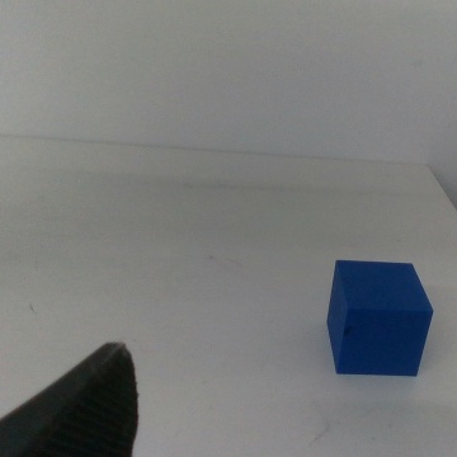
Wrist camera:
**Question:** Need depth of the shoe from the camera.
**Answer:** no shoe visible

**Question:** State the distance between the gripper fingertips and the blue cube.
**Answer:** approx. 8.3 in

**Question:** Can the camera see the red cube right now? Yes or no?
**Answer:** no

